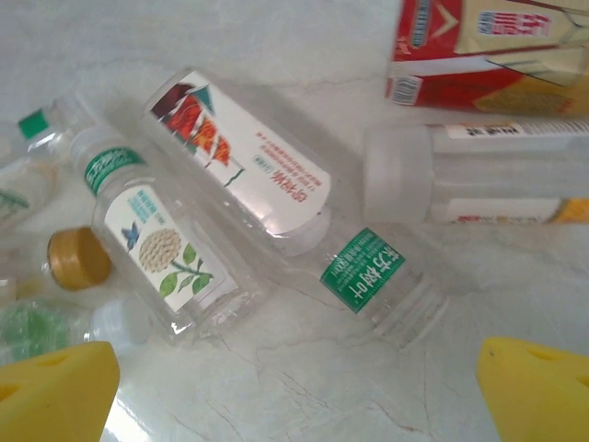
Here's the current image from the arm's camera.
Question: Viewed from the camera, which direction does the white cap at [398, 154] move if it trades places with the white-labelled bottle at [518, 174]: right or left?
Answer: right

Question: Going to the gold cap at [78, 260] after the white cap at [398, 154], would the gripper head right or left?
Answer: left

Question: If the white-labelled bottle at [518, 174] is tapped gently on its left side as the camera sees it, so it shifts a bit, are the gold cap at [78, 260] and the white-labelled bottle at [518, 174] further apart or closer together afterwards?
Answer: further apart

